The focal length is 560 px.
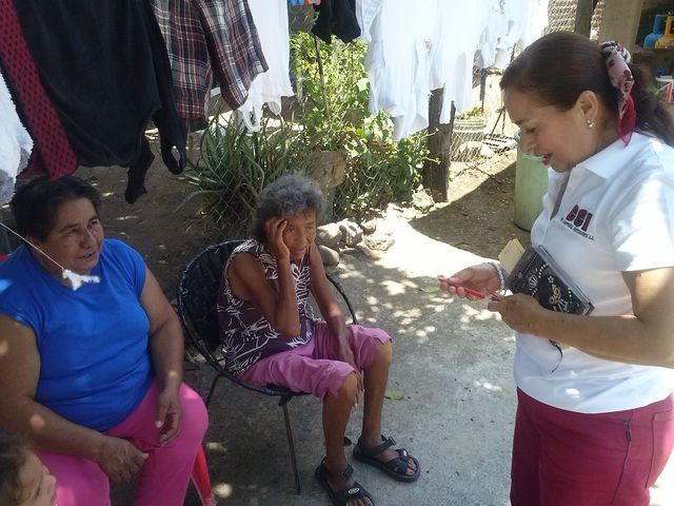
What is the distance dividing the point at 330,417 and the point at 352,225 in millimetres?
2684

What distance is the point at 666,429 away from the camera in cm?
129

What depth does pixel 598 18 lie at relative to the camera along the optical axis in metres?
8.66

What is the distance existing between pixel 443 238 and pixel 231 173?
216 cm

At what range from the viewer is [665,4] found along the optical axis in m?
8.02

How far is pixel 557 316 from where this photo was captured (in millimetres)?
1216

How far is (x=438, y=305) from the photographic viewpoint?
3.91 meters

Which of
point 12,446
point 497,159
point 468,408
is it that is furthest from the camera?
point 497,159

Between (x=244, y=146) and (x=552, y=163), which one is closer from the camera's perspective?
(x=552, y=163)

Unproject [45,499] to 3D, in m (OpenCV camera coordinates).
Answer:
(-0.69, 0.59, 1.33)

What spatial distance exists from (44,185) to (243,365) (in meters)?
1.02

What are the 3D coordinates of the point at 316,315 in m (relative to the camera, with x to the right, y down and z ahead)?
(-0.14, 0.43, 3.77)

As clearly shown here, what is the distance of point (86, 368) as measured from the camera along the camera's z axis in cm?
185

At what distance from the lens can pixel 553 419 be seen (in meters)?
1.37

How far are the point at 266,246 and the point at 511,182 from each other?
15.6 feet

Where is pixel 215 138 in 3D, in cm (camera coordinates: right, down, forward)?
(-89, -83, 406)

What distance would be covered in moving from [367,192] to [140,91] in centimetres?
365

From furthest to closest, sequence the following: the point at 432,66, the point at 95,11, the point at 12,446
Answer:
1. the point at 432,66
2. the point at 95,11
3. the point at 12,446

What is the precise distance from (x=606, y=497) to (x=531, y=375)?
0.32 meters

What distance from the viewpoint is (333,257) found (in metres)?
4.36

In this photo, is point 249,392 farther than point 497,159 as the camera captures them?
No

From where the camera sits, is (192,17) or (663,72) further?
(663,72)

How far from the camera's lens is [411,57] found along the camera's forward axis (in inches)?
135
